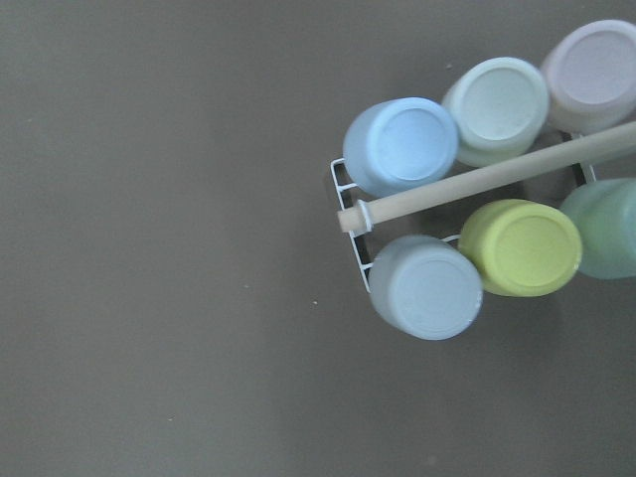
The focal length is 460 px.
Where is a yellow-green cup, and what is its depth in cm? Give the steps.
Pixel: (522, 243)
Opposite edges: (515, 295), (524, 201)
Size in the image = √((524 − 515)² + (295 − 201)²) = 94 px
Real size ≈ 5.8 cm
Distance from the camera = focal length × real size / size in the image = 460 × 5.8 / 94 = 28.4 cm
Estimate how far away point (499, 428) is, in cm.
43.4
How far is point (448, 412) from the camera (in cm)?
43.6
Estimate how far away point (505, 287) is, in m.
0.284
